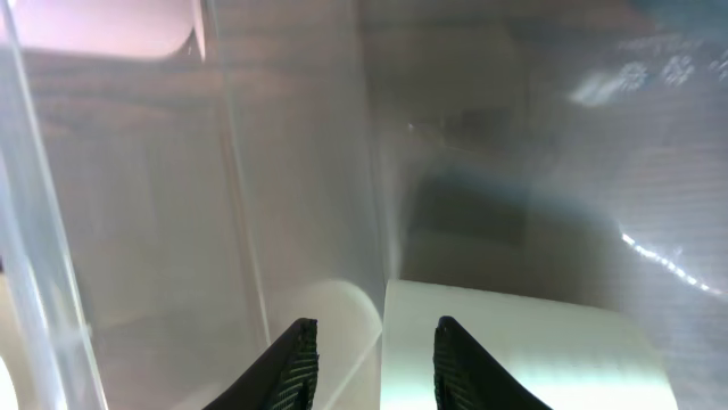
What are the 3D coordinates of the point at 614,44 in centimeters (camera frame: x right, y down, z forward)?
(9.3, -6.1, 13.8)

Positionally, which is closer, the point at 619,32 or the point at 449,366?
the point at 449,366

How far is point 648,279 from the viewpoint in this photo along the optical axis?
14.9 cm

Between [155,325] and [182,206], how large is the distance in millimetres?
79

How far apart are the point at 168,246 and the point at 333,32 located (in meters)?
0.145

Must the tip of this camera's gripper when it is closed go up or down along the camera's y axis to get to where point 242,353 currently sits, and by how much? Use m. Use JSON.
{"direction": "down", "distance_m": 0.049}

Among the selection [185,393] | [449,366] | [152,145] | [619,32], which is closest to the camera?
[449,366]

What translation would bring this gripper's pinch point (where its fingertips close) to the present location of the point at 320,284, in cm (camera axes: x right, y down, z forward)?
(-2.3, 0.6, 9.2)

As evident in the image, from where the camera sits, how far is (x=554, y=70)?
0.473 ft

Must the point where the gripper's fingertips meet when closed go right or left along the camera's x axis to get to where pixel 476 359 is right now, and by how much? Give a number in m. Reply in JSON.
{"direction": "right", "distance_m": 0.021}

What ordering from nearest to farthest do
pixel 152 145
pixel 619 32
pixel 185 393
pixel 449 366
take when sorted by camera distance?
pixel 449 366
pixel 619 32
pixel 152 145
pixel 185 393

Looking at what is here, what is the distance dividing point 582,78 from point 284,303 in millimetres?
170

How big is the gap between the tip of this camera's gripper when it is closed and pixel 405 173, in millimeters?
88

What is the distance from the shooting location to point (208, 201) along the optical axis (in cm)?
19.4

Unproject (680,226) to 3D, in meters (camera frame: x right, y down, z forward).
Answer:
(0.122, 0.008, 0.143)

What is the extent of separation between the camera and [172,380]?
22.4 centimetres

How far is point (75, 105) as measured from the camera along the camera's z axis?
20.4 centimetres

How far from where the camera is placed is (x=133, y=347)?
22.7cm

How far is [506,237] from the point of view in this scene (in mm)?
160

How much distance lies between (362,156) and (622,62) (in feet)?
0.356

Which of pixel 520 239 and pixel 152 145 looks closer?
pixel 520 239

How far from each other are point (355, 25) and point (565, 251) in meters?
0.132

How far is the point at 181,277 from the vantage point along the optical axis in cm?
20.8

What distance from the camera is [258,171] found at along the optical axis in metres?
0.184

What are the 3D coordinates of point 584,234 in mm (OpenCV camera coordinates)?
(90, 12, 152)

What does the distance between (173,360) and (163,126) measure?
138 mm

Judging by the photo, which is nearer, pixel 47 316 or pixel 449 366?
pixel 449 366
